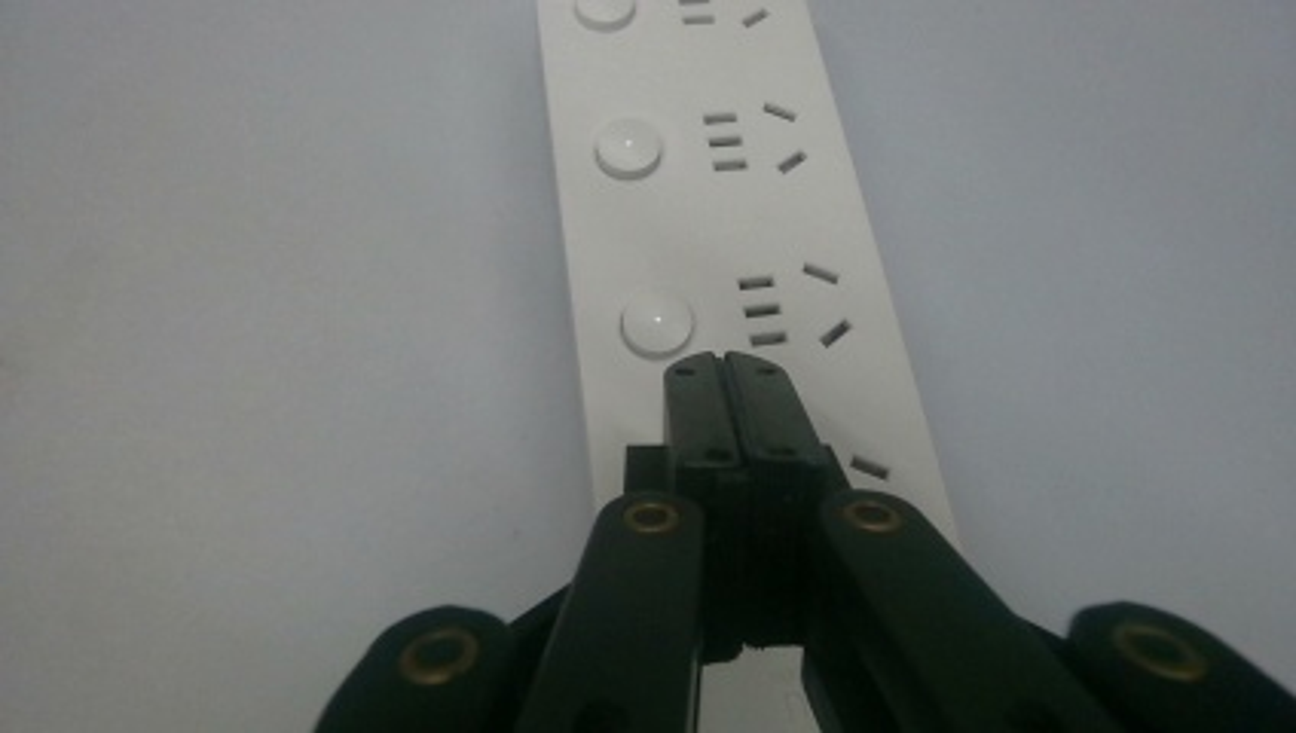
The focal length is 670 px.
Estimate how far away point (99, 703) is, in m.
0.133
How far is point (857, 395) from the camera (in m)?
0.130
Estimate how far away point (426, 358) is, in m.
0.161
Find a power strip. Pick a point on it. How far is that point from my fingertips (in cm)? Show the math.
Where the fingertips would meet: pixel (699, 404), depth ≈ 11.2 cm
Power strip: pixel (725, 264), depth ≈ 13.8 cm
Forward = object depth - fingertip depth = 13.8 - 11.2 = 2.6 cm
Right of the fingertips ≈ 0.8 cm
Down from the fingertips ≈ -2.8 cm
Distance = √(forward² + right² + down²) = √(2.6² + 0.8² + (-2.8)²) = 3.9 cm
